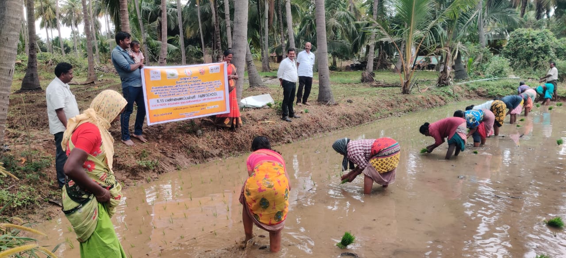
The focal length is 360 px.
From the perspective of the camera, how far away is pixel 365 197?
17.7 ft

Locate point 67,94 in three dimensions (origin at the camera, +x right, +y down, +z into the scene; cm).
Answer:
(-277, -44, 462)

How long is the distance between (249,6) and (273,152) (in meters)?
23.2

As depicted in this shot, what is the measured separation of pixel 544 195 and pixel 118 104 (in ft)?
19.0

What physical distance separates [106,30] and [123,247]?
4644cm

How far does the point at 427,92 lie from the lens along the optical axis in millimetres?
15250

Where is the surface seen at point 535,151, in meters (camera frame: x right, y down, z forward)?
(5.46, 0.49, 7.77)

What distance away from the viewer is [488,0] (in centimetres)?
2492

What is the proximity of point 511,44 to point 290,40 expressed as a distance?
13.6m

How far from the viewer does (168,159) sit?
6746 millimetres

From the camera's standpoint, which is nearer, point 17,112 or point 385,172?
point 385,172

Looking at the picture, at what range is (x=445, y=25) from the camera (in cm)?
1769

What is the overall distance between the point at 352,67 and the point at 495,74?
38.9 ft

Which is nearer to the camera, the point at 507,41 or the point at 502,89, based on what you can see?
the point at 502,89

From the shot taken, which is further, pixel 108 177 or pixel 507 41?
pixel 507 41

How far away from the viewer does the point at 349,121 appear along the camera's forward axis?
1077 cm

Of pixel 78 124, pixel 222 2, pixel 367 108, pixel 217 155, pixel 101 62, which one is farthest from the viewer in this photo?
pixel 101 62

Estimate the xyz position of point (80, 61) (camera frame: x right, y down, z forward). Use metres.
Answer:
(-15.19, -5.08, 27.00)

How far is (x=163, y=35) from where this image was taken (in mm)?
11211

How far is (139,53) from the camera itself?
22.8ft

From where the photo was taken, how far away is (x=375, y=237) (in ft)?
13.6

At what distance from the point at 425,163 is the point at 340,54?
21905mm

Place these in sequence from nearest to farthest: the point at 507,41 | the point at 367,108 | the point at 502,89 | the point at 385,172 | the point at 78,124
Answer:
the point at 78,124, the point at 385,172, the point at 367,108, the point at 502,89, the point at 507,41
